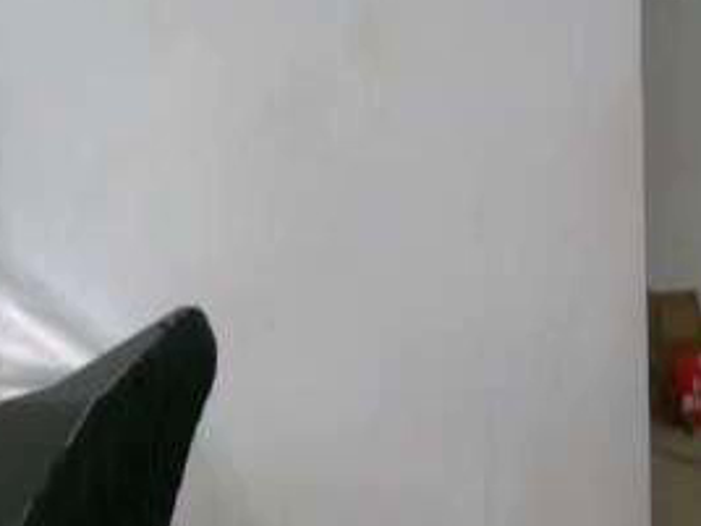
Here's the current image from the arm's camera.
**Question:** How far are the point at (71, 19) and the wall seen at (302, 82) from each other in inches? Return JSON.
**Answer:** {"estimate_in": 5.8}

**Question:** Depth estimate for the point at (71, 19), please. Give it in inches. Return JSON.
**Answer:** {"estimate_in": 22.9}

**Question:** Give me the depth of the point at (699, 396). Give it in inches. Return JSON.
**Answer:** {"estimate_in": 91.6}

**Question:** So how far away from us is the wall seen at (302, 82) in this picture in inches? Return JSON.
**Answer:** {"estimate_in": 22.9}

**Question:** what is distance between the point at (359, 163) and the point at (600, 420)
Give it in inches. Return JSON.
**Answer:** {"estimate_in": 8.6}

